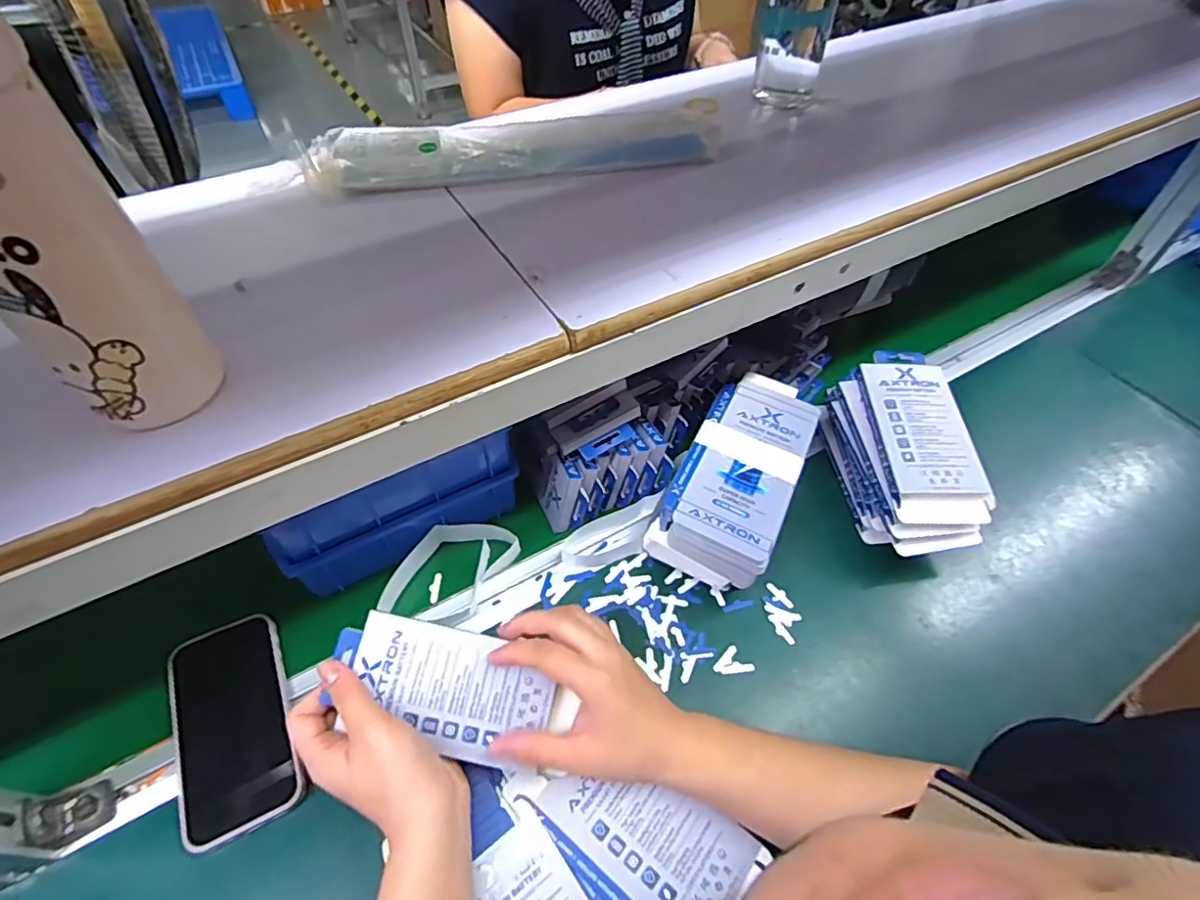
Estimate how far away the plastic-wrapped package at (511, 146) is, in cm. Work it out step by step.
Endpoints: (305, 164), (708, 140)
Real size ≈ 33.4 cm
Size in pixels = √((708 − 305)² + (164 − 140)²) = 404 px
Focal length ≈ 590 px
Distance from the camera = focal length × real size / size in pixels = 590 × 33.4 / 404 = 48.8 cm
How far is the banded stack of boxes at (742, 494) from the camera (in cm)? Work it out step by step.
Endpoints: (781, 382), (693, 577)
Real size ≈ 19.0 cm
Size in pixels = √((781 − 693)² + (577 − 382)²) = 214 px
Distance from the camera = focal length × real size / size in pixels = 590 × 19.0 / 214 = 52.4 cm
